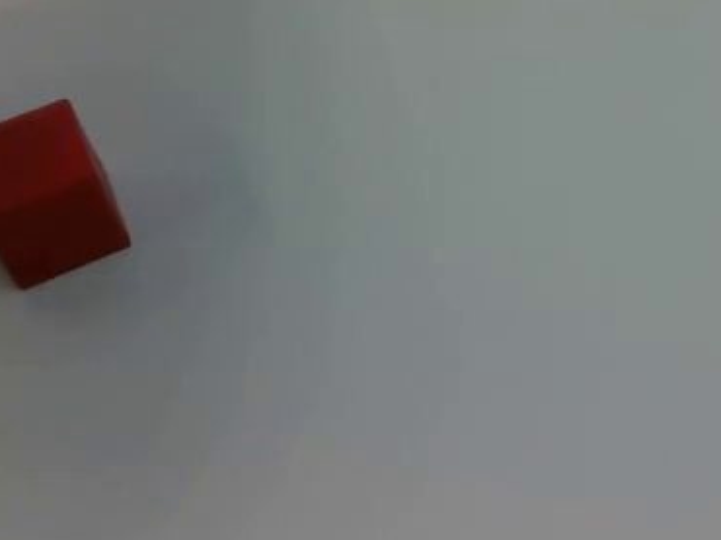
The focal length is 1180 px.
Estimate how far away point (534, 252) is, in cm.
50.0
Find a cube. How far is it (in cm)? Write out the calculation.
Location: (43, 193)
Endpoints: (8, 120), (68, 270)
Size in pixels = √((68 - 8)² + (270 - 120)²) = 162 px
True size ≈ 6.8 cm
Depth = focal length × true size / size in pixels = 1180 × 6.8 / 162 = 49.5 cm
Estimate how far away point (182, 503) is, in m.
0.438
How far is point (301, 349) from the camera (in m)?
0.478
